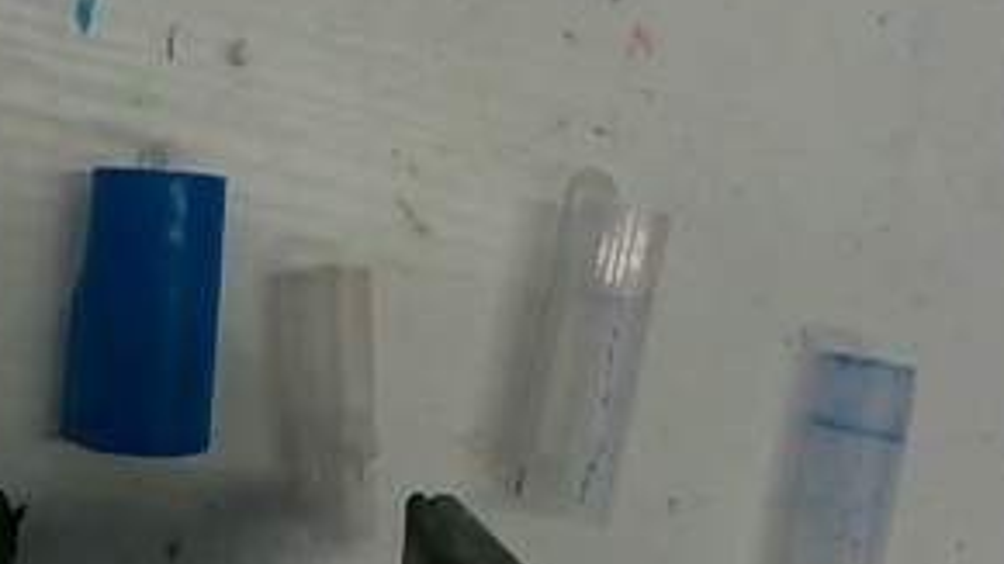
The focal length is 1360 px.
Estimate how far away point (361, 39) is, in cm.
16.3
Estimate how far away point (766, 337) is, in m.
0.19
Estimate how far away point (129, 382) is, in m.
0.14
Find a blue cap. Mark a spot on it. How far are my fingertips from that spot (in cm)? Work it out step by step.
Where the fingertips would meet: at (227, 521), depth ~ 14.8 cm
Blue cap: at (147, 295), depth ~ 14.5 cm
Forward = object depth - fingertip depth = 14.5 - 14.8 = -0.3 cm
Right of the fingertips ~ -0.8 cm
Down from the fingertips ~ -2.5 cm
Straight-line distance = sqrt(forward**2 + right**2 + down**2) = sqrt((-0.3)**2 + (-0.8)**2 + (-2.5)**2) = 2.6 cm
